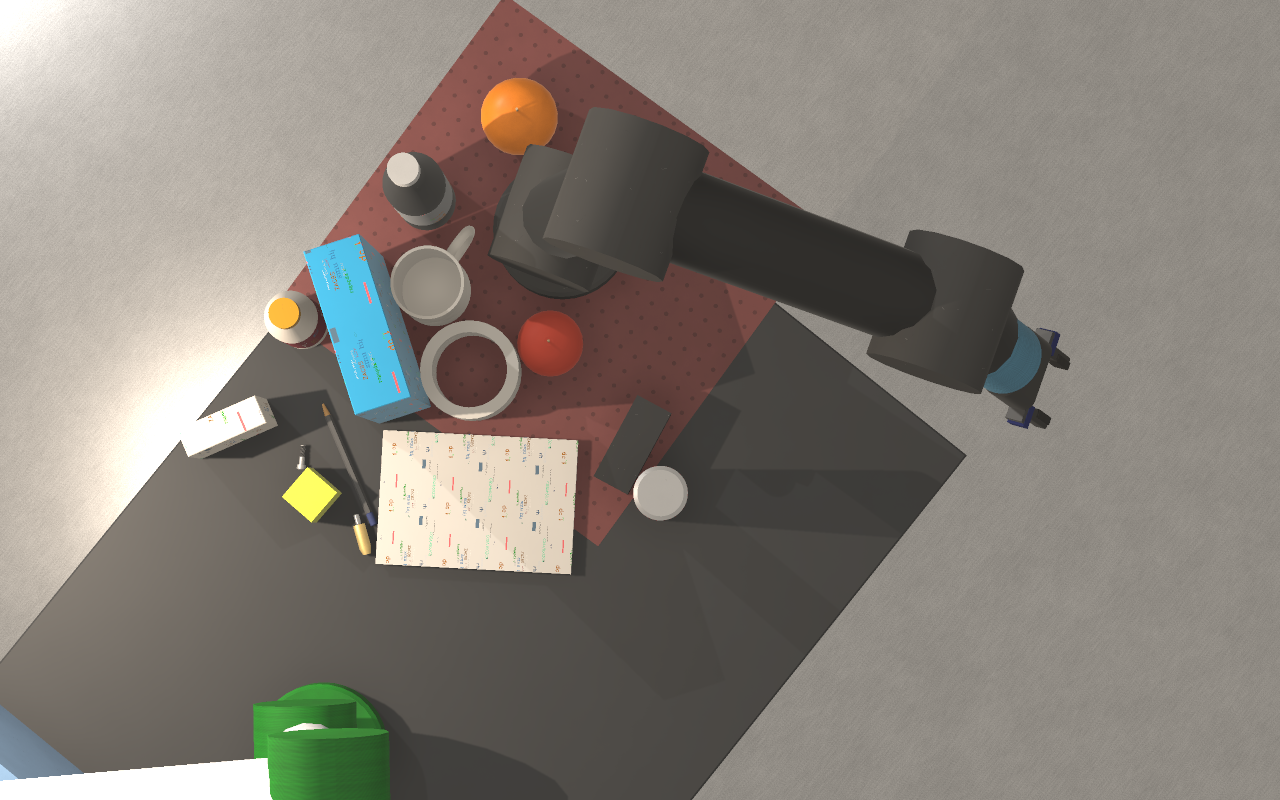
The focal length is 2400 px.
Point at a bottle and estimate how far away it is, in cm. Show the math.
Position in the image: (295, 320)
Endpoints: (285, 342), (308, 297)
Apparent size = sqrt((308 - 285)**2 + (342 - 297)**2) = 51 px
Actual size ~ 5.0 cm
Distance from the camera = focal length * actual size / apparent size = 2400 * 5.0 / 51 = 235.3 cm
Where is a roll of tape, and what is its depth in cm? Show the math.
Position in the image: (440, 346)
Endpoints: (434, 335), (506, 406)
Apparent size = sqrt((506 - 434)**2 + (406 - 335)**2) = 101 px
Actual size ~ 10.2 cm
Distance from the camera = focal length * actual size / apparent size = 2400 * 10.2 / 101 = 242.4 cm
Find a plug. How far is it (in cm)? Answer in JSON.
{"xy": [362, 536], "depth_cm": 244.5}
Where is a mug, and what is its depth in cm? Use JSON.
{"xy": [433, 281], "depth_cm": 246.5}
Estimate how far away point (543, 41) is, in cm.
248.1
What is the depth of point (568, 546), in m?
2.44
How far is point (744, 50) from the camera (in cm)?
340.9
